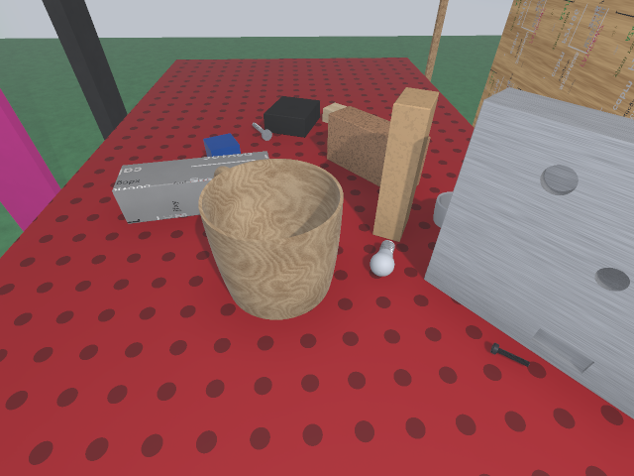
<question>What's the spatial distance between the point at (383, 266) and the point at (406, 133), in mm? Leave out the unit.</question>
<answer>102</answer>
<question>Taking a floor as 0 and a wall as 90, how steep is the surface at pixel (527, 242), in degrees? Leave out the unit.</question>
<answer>90</answer>
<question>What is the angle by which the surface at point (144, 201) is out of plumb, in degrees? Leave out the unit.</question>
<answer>0</answer>
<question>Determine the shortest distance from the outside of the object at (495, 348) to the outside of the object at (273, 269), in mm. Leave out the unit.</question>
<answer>120</answer>
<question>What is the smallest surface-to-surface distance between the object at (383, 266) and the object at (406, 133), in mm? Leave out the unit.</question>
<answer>18</answer>
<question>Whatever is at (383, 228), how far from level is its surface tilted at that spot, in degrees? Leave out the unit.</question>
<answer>90</answer>
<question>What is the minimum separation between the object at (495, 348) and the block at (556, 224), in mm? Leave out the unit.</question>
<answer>12</answer>
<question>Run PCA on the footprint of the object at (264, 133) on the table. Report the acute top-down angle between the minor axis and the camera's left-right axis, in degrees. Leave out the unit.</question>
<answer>33</answer>
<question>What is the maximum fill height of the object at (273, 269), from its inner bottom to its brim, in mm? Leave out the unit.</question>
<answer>80</answer>
